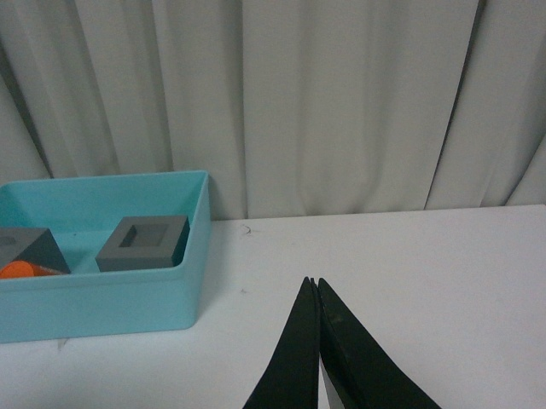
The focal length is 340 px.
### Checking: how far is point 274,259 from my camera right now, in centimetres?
50.9 cm

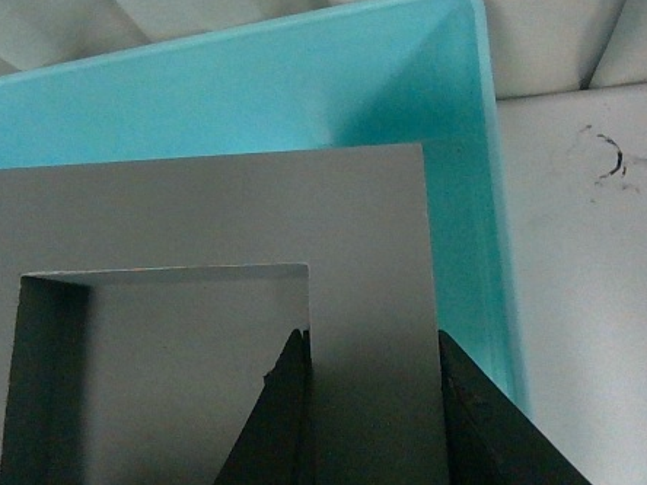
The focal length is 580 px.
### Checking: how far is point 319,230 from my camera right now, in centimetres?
9.4 cm

